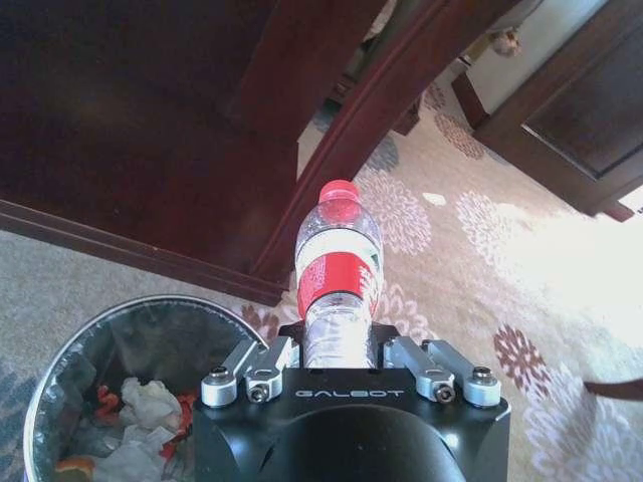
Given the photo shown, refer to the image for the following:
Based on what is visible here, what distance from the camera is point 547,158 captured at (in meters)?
1.89

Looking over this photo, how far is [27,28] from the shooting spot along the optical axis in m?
0.75

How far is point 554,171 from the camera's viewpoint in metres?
1.92

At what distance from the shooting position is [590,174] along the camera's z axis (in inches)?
74.90

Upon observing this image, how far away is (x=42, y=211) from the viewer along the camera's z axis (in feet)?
1.97

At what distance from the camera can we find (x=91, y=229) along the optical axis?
24.58 inches

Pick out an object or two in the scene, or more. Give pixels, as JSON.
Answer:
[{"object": "trash bin", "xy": [60, 363]}, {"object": "clear plastic bottle", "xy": [339, 276]}]
